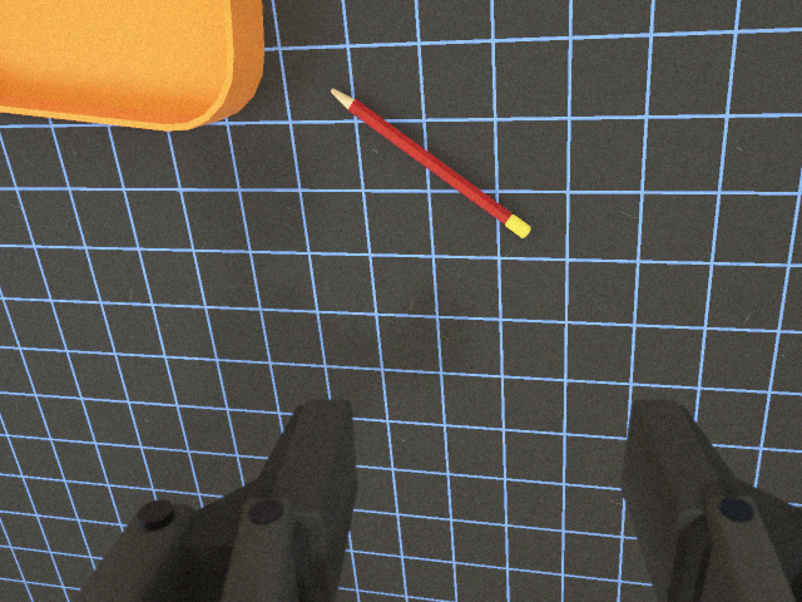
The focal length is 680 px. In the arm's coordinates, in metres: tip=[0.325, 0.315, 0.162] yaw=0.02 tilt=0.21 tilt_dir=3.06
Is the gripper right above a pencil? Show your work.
Pencil: pixel (432, 163)
Going straight down, the gripper lands at: (569, 164)
Offset right in the picture ≈ -0.071 m
Offset up in the picture ≈ -0.003 m
Picture right, in the arm's axes = (cos(yaw), sin(yaw)) = (cos(0.02), sin(0.02)) = (1.000, 0.020)
Picture up, in the arm's axes = (-sin(yaw), cos(yaw)) = (-0.020, 1.000)
Move = offset right × picture right + offset up × picture up = -0.071 × (1.000, 0.020) + (-0.003) × (-0.020, 1.000) = (-0.071, -0.004) m
New position = tip + move = (0.325, 0.315) + (-0.071, -0.004) = (0.254, 0.311) m
Distance to move = √((-0.071)² + (-0.004)²) = 0.071 m
Lined up (within 0.02 m)? 0.071 ≥ 0.02, so no
